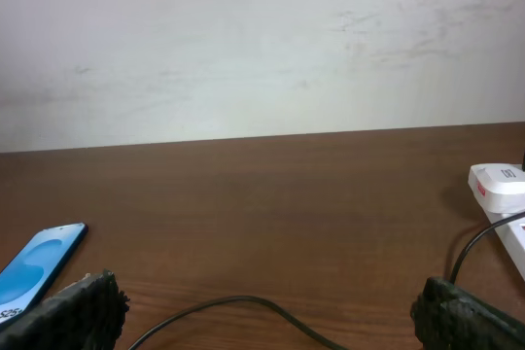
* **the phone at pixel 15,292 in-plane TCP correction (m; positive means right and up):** -0.28, -0.19
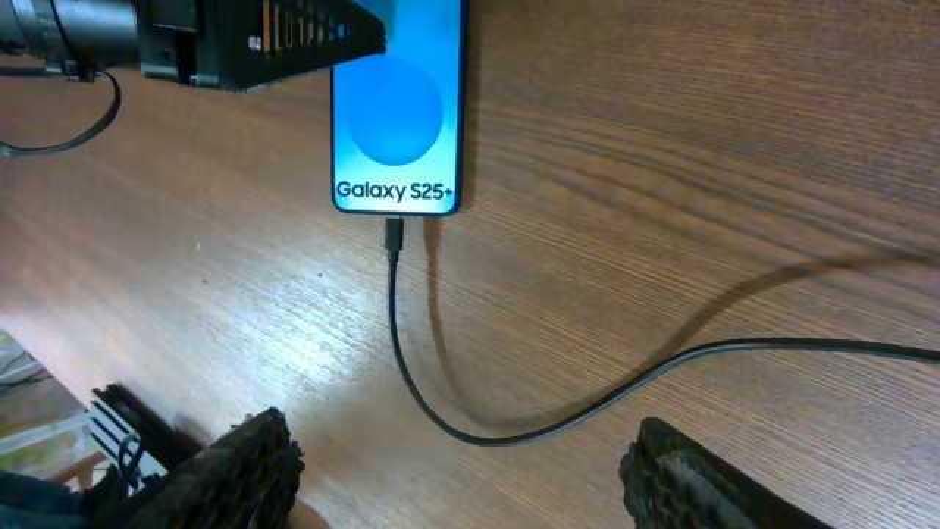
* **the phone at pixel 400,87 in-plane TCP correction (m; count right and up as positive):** -0.04, 0.05
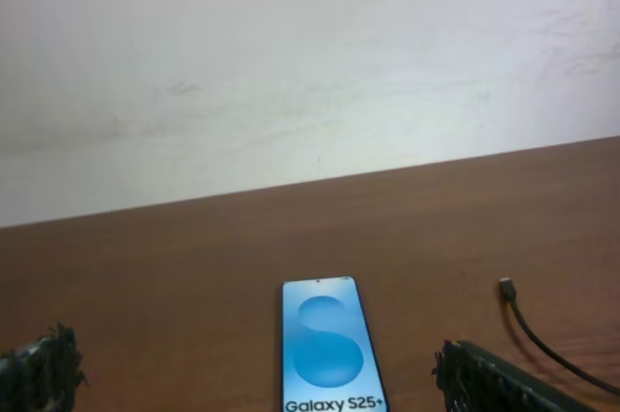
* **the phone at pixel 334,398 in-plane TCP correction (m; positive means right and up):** 0.05, -0.17
